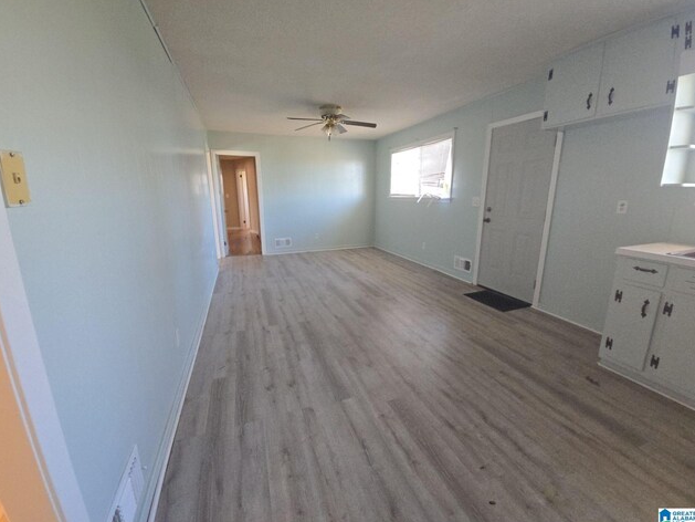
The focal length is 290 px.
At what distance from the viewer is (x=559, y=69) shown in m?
2.63

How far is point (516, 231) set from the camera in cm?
348

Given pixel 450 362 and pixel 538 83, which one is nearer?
pixel 450 362

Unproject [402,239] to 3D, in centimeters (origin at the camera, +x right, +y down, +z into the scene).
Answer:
(112, -43, 586)

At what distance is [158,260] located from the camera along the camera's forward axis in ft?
5.58

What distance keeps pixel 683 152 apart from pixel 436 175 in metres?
2.97

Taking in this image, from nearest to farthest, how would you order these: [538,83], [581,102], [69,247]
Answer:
1. [69,247]
2. [581,102]
3. [538,83]

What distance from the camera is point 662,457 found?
58.1 inches

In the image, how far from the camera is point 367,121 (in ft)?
15.9

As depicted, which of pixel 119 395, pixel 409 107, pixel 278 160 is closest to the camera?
pixel 119 395

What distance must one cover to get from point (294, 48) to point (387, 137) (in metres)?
3.98

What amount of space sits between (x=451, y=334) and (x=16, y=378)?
2753 millimetres

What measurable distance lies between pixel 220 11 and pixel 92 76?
1301 millimetres

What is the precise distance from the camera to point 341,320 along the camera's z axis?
3.08 m

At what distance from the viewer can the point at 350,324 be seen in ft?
9.75

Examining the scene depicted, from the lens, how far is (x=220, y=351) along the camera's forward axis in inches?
99.5

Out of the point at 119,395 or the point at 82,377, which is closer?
the point at 82,377

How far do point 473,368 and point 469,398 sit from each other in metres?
0.37

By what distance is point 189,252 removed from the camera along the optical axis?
8.68 ft

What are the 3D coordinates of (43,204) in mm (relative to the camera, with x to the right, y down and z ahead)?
(-776, -146, 753)

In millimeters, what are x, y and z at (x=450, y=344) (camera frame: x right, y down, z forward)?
(911, 737, 2581)

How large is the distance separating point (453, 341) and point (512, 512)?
146 centimetres

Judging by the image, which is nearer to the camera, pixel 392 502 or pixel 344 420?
pixel 392 502
